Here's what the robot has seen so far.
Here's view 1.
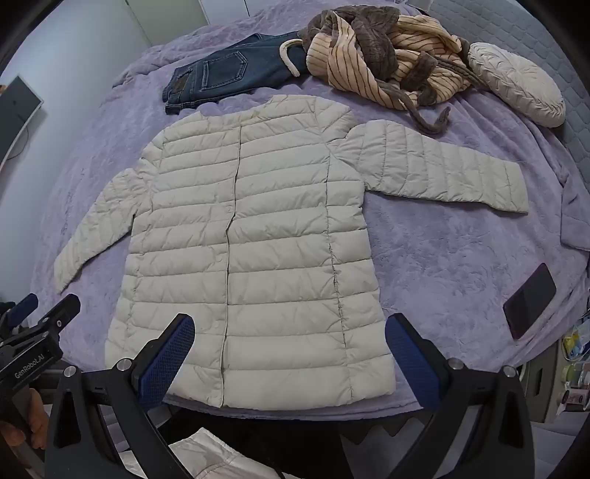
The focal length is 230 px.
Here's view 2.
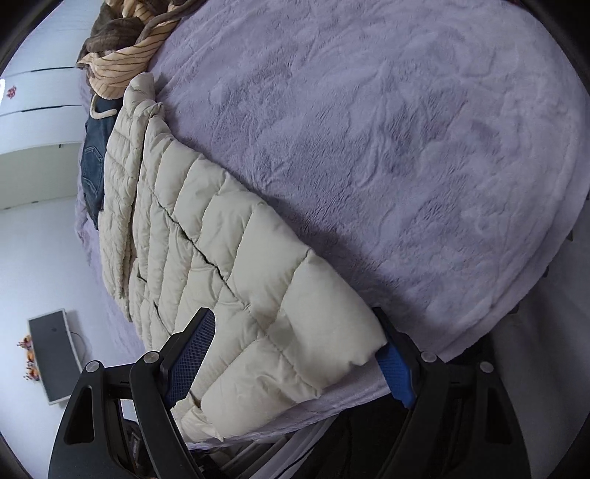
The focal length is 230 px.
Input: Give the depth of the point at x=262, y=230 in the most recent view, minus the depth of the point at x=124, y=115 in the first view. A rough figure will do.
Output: -43 centimeters
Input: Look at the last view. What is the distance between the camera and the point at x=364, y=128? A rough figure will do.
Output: 10 centimeters
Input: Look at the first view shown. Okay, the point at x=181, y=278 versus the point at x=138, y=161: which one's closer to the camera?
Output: the point at x=181, y=278
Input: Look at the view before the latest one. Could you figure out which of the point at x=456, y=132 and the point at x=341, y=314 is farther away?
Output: the point at x=456, y=132
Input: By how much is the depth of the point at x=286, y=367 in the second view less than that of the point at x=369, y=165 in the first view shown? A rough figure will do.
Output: 20 centimeters
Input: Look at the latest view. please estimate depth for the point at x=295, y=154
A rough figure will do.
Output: 13 centimeters
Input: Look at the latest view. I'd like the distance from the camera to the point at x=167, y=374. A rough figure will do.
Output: 6 centimeters
